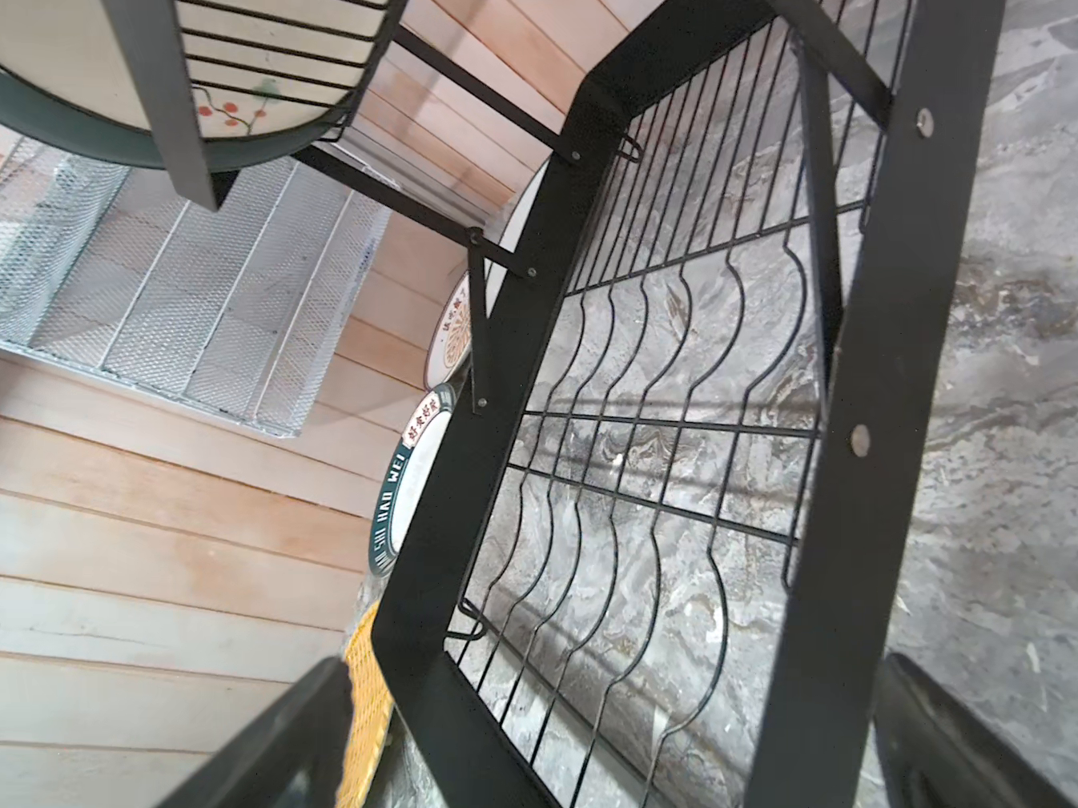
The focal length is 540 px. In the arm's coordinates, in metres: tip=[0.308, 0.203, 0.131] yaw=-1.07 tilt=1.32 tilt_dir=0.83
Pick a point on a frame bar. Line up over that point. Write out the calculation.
Frame bar: at (876, 407)
Going straight down, the gripper lands at: (791, 720)
Offset right in the picture ~ 0.037 m
Offset up in the picture ~ 0.066 m
Picture right, in the arm's axes = (cos(yaw), sin(yaw)) = (cos(-1.07), sin(-1.07)) = (0.480, -0.877)
Picture up, in the arm's axes = (-sin(yaw), cos(yaw)) = (0.877, 0.480)
Move = offset right * picture right + offset up * picture up = 0.037 * (0.480, -0.877) + 0.066 * (0.877, 0.480) = (0.076, -0.001) m
Target = tip + move = (0.308, 0.203) + (0.076, -0.001) = (0.384, 0.202) m
Length of the move = sqrt(0.076**2 + (-0.001)**2) = 0.076 m
Lined up already (within 0.02 m)? 0.076 >= 0.02, so no
